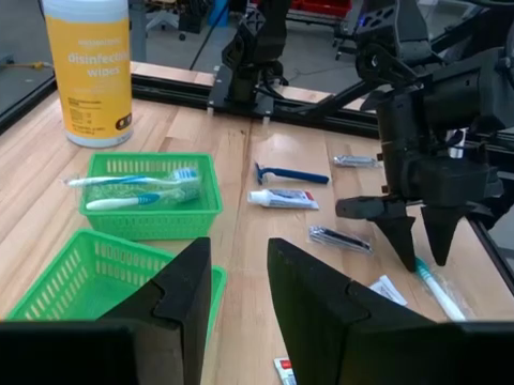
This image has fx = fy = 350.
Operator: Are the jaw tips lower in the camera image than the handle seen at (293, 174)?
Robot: Yes.
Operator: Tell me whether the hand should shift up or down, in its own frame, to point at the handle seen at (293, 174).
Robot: down
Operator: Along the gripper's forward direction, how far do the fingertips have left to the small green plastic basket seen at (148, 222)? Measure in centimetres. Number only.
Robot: 25.5
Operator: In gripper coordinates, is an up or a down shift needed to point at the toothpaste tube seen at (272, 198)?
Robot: down
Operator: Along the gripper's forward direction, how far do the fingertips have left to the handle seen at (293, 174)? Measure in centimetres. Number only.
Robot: 40.5
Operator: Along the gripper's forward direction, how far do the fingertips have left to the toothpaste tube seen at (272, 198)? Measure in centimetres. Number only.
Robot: 34.1
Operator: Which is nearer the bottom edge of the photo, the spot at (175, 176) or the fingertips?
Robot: The fingertips.
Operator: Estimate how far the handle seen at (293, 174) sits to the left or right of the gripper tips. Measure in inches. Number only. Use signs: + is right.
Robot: 4.5
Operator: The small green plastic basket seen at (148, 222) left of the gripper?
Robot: Yes.
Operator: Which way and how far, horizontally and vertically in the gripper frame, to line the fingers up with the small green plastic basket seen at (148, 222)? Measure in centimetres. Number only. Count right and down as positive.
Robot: -7.9, 10.5
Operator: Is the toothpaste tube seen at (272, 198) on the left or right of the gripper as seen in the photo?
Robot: right
